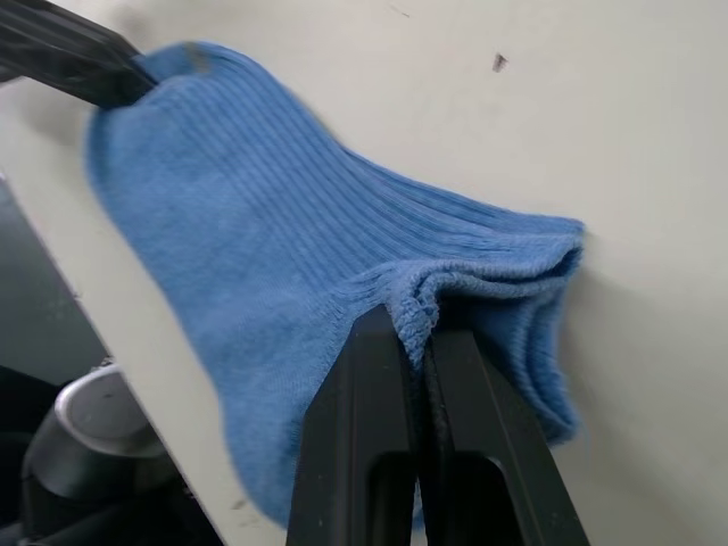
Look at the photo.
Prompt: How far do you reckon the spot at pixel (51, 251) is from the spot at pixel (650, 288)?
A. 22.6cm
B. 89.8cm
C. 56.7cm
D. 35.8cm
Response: A.

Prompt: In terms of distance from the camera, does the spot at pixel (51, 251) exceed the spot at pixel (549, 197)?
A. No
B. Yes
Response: B.

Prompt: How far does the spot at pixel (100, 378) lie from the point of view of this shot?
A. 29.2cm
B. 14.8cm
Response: A.

